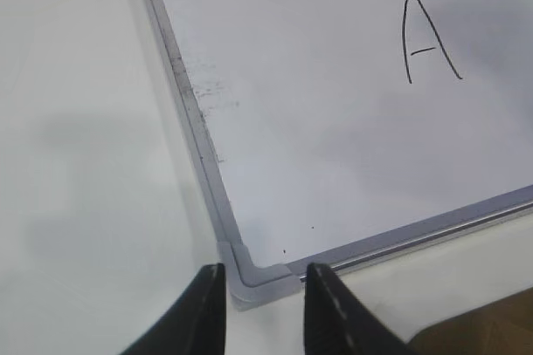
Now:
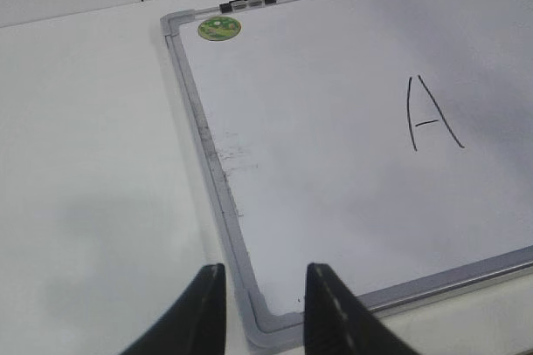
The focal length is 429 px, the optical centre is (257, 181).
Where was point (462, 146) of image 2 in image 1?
[460, 77]
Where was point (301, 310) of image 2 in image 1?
[287, 262]
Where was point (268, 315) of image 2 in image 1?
[253, 267]
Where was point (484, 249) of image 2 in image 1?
[479, 191]
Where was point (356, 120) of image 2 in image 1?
[346, 49]
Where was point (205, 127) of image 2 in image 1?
[178, 58]
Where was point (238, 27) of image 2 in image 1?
out of view
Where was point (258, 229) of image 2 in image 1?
[240, 175]
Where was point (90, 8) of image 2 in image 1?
out of view
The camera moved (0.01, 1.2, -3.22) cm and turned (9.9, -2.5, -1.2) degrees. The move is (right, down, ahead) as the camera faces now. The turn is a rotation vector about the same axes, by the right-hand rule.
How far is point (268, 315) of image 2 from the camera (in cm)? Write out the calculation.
Same point in image 1: (253, 267)
Lens distortion: small
Without the rotation = (253, 267) rotated by (-9.9, 2.5, 1.2) degrees = (269, 348)
Disparity in y = 348 - 315 = 33 px
Pixels from centre = 348 - 181 = 167 px
Depth = (focal length * move down - pixels from centre * move ahead) / disparity = (429 * 1.2 - 167 * (-3.22)) / 33 = (514.8 - (-537.74)) / 33 = 1052.54 / 33 = 31.9 cm
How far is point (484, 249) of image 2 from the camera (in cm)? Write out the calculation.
Same point in image 1: (479, 191)
Lens distortion: small
Without the rotation = (479, 191) rotated by (-9.9, 2.5, 1.2) degrees = (507, 273)
Disparity in y = 273 - 249 = 24 px
Pixels from centre = 273 - 181 = 92 px
Depth = (focal length * move down - pixels from centre * move ahead) / disparity = (429 * 1.2 - 92 * (-3.22)) / 24 = (514.8 - (-296.24)) / 24 = 811.04 / 24 = 33.8 cm
